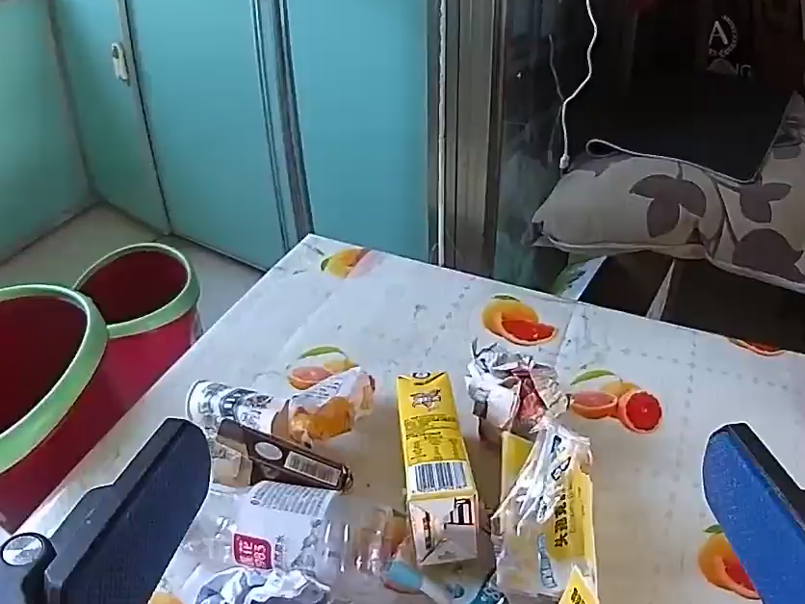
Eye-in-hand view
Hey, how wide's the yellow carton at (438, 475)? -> 1.4 in or so.
